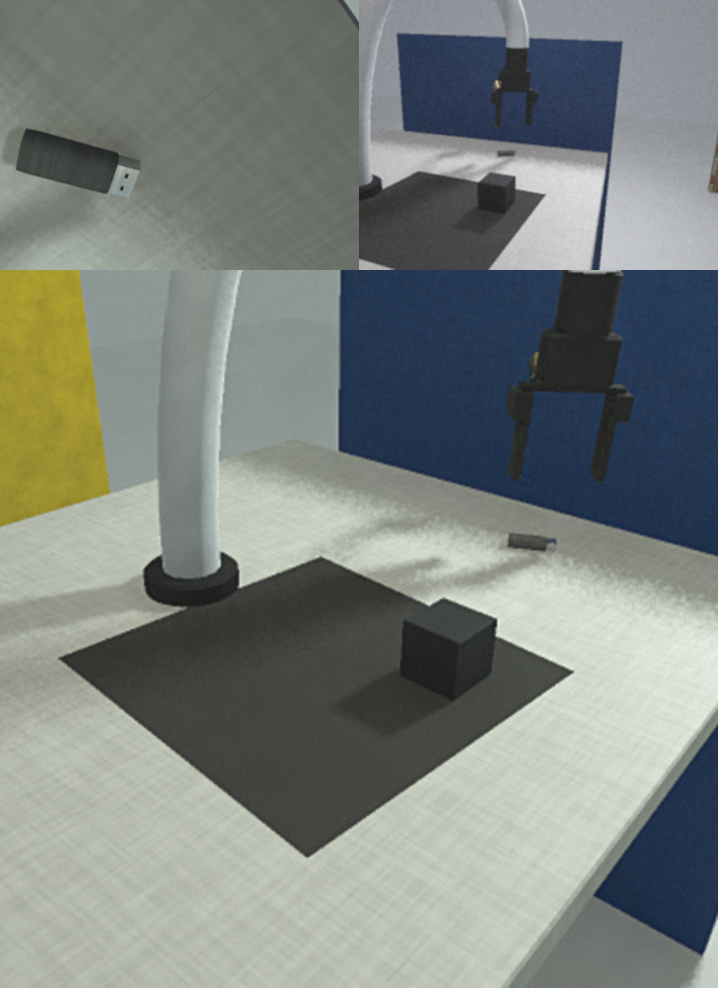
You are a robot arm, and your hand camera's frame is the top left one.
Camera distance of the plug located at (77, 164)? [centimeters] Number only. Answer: 17.1
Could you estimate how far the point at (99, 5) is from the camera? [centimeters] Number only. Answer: 15.2
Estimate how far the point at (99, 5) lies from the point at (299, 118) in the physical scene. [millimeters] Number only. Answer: 94
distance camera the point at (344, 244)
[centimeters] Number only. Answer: 22.4
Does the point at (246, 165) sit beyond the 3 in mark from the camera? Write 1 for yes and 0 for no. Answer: 1
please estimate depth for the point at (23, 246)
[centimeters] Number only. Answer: 21.1
